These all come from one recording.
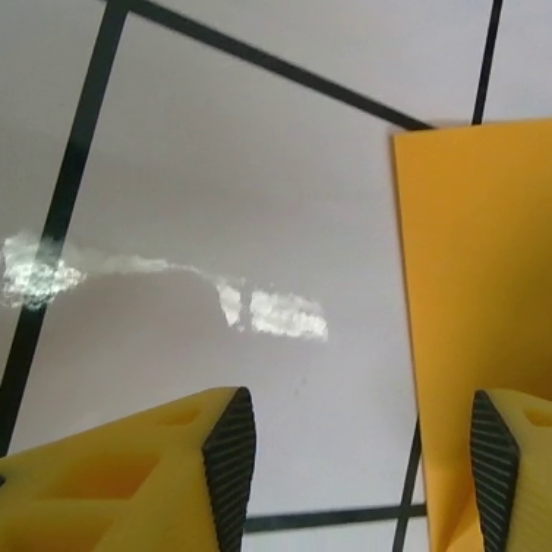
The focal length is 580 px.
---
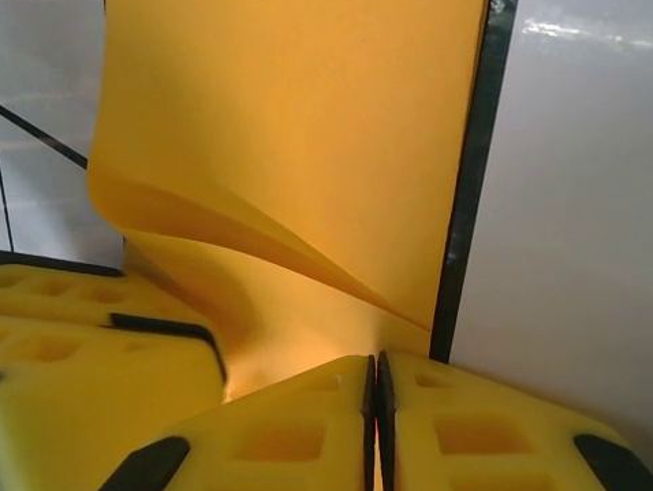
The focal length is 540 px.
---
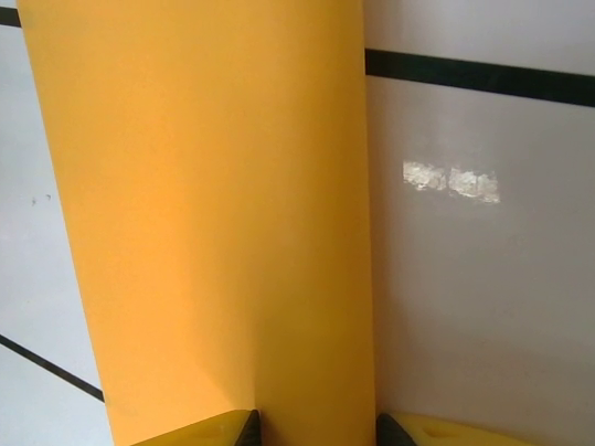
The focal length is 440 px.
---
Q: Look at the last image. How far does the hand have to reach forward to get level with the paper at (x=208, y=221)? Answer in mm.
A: 13
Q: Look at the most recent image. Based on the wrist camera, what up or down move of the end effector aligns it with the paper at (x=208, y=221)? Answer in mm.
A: 42 up
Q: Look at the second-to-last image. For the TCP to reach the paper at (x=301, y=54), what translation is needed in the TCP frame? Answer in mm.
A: 13 to the left / 51 up / 21 forward
